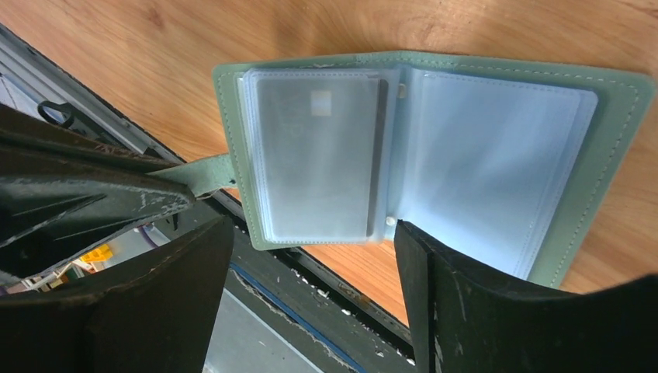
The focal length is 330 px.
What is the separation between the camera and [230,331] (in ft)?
1.47

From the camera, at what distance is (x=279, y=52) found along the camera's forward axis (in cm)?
17.5

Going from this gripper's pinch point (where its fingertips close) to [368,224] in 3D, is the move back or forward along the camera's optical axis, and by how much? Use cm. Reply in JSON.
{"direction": "forward", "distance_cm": 2.5}

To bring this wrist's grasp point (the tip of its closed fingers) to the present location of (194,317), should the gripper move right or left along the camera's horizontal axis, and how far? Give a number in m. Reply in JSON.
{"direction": "left", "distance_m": 0.037}

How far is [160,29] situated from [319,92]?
0.16 m

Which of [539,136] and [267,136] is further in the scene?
[267,136]

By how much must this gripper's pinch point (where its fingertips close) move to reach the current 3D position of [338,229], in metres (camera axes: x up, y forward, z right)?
(-0.005, 0.026, 0.013)

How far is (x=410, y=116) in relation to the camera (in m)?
0.14

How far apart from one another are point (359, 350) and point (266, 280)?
4.11 inches

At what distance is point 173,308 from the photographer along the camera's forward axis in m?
0.09

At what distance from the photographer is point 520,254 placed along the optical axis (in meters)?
0.14

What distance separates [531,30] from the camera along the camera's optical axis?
0.11 metres

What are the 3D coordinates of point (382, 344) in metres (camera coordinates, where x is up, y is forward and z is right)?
(-0.124, 0.257, 0.044)

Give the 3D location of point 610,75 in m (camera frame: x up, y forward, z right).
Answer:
(0.034, 0.103, 0.089)

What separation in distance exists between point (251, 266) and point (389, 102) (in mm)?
234

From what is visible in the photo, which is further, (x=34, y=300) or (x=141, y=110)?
(x=141, y=110)

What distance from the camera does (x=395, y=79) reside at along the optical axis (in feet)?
0.44

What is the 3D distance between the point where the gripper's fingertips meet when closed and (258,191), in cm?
3.4

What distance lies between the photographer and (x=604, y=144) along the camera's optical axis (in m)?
0.11

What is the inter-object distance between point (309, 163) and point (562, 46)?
4.03 inches

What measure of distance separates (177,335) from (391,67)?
122 mm

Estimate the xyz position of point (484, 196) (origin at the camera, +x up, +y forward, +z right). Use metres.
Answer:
(-0.005, 0.139, 0.067)

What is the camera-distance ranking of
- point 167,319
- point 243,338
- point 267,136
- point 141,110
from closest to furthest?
point 167,319 < point 267,136 < point 141,110 < point 243,338

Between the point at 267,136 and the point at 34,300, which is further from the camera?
the point at 267,136

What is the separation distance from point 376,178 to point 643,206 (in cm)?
9.7

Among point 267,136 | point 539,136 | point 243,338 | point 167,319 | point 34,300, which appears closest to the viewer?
point 34,300

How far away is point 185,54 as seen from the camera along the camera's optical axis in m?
0.22
